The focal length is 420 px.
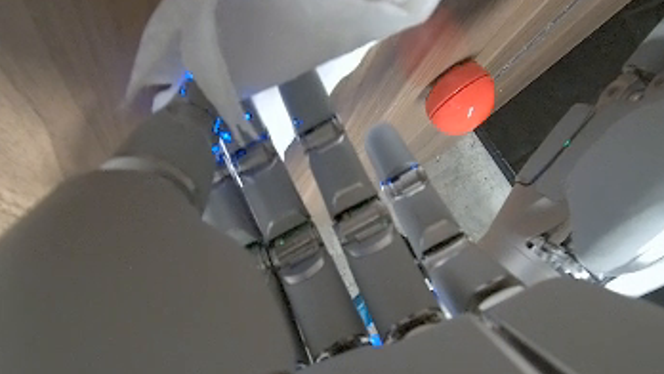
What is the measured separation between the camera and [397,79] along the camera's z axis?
12.05 inches

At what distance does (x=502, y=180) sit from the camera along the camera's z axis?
100.6 centimetres

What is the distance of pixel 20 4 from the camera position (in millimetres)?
88

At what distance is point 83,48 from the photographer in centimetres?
10.8

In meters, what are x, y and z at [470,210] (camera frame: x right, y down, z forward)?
(0.313, 0.056, 1.015)

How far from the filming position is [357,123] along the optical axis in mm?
338

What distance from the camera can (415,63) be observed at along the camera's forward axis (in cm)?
30.0

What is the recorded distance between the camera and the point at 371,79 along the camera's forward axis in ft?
0.888

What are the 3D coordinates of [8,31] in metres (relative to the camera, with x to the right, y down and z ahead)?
(-0.071, -0.031, 0.091)

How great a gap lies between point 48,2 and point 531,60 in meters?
0.601

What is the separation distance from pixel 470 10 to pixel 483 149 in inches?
31.19

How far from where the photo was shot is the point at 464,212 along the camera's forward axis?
101.7 centimetres

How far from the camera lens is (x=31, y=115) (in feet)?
0.377

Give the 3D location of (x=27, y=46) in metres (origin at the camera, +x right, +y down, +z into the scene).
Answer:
(-0.071, -0.030, 0.097)

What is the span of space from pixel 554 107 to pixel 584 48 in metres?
0.110
